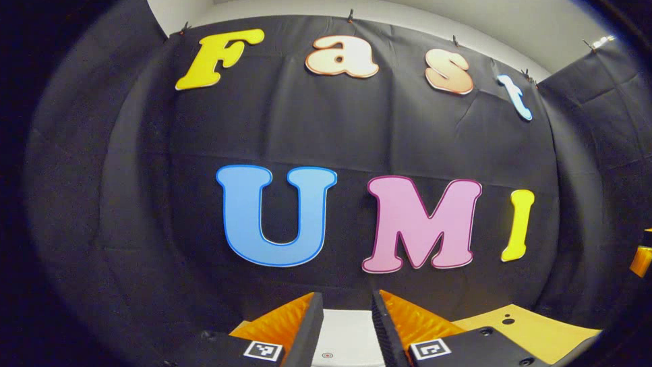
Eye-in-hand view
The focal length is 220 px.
<question>Give an estimate of the distance between the surface at x=435, y=336 and the surface at x=219, y=57. A rough figure will do.</question>
<answer>~93 centimeters.</answer>
<question>Tell me the distance from the viewpoint to the surface at x=386, y=257. A rough figure will do.</question>
<answer>~55 centimeters.</answer>
<question>what depth is the surface at x=390, y=286 at
A rough figure will do.</question>
<answer>~56 centimeters.</answer>
<question>Estimate the real-world distance between the surface at x=390, y=286 and the surface at x=386, y=257. A rough figure will do.</question>
<answer>~12 centimeters.</answer>
<question>Is the surface at x=281, y=136 at less than 100 centimeters from the camera?</question>
<answer>Yes.</answer>
<question>What's the camera's distance to the surface at x=435, y=336? A rough figure will do.</question>
<answer>~6 centimeters.</answer>
<question>How far does the surface at x=249, y=168 lie from the point of view of this shot? A rough figure will do.</question>
<answer>~56 centimeters.</answer>
